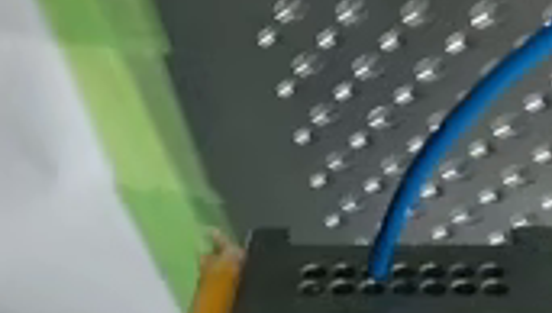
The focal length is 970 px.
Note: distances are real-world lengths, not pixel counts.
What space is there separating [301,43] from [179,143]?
77 mm

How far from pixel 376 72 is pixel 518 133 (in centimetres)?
4.6

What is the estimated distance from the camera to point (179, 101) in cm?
33.5

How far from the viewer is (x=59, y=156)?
0.387 m

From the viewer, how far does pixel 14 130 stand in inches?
15.29

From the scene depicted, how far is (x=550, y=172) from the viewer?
0.943 ft

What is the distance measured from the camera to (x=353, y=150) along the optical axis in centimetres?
31.6

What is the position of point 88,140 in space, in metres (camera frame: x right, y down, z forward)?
(-0.069, -0.006, 0.371)

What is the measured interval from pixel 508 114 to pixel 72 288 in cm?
25.0

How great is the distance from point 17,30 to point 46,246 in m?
0.126

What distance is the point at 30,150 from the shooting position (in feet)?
1.288

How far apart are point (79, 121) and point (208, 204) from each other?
0.056m

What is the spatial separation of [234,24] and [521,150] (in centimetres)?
9.5

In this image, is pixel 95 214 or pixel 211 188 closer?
pixel 211 188

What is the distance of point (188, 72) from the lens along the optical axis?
32.2 cm

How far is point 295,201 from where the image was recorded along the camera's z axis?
34.7 cm

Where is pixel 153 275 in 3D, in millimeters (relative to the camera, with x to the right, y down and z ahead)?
(-52, 51, 421)

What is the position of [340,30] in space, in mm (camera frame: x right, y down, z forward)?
(19, -37, 283)

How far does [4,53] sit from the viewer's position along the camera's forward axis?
0.358 m
